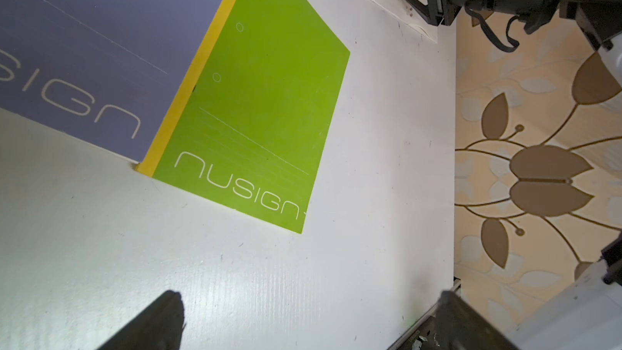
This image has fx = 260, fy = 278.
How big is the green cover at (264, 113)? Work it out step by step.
Actual span ~ 21.1 cm
Opposite edges: (226, 206), (310, 5)
Span in the image = sqrt((310 - 226)**2 + (206 - 5)**2) = 218 px
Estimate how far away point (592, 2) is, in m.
0.262
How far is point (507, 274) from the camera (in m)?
0.617
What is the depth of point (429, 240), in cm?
51.7
